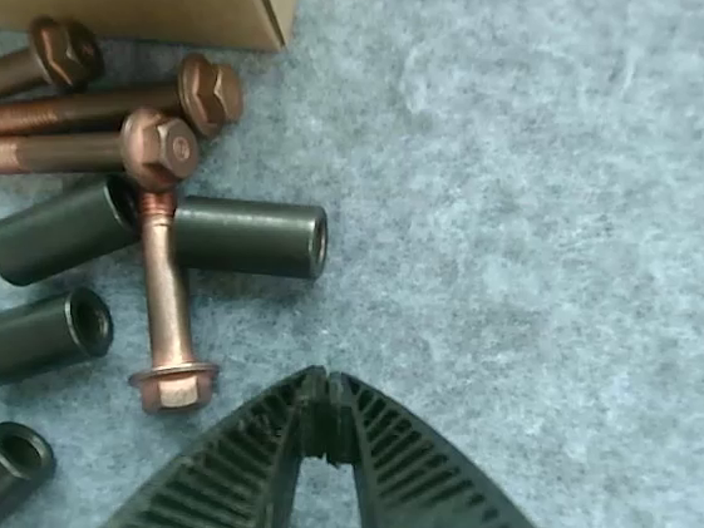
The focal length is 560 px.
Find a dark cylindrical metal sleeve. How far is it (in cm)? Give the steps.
Pixel: (15, 344)
Edges: (18, 306), (38, 372)
Size in the image = sqrt((38 - 18)**2 + (372 - 306)**2) = 69 px
Actual size ~ 1.7 cm
Depth = focal length * actual size / size in the image = 560 * 1.7 / 69 = 13.8 cm
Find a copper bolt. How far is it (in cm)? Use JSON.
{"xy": [177, 384], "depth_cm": 13.3}
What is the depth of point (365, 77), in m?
0.152
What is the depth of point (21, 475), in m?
0.132
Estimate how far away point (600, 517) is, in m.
0.131
